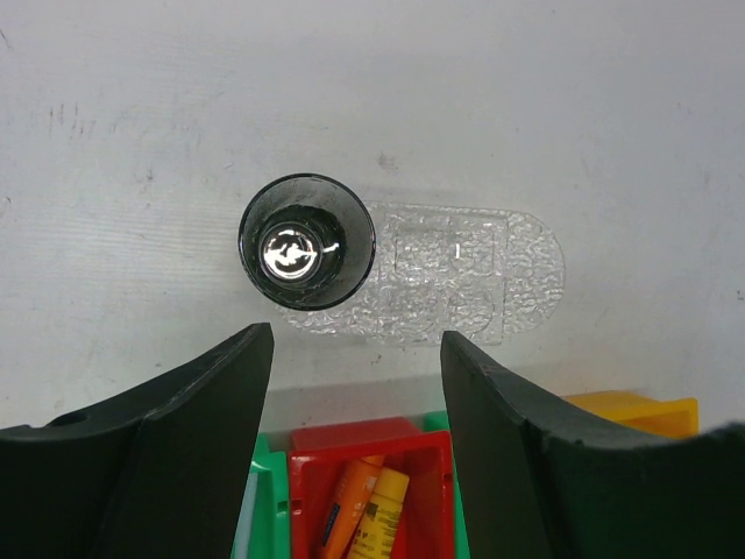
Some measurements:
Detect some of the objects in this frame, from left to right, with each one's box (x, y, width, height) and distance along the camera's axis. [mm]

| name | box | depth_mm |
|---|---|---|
| dark glass cup | [239, 174, 137, 137] | 360 |
| green plastic bin | [248, 434, 43, 125] | 306 |
| clear plastic tray | [282, 203, 283, 142] | 432 |
| red plastic bin | [289, 418, 166, 141] | 309 |
| orange bottle | [317, 455, 67, 104] | 365 |
| yellow bottle | [347, 468, 63, 91] | 360 |
| yellow plastic bin | [565, 391, 133, 47] | 408 |

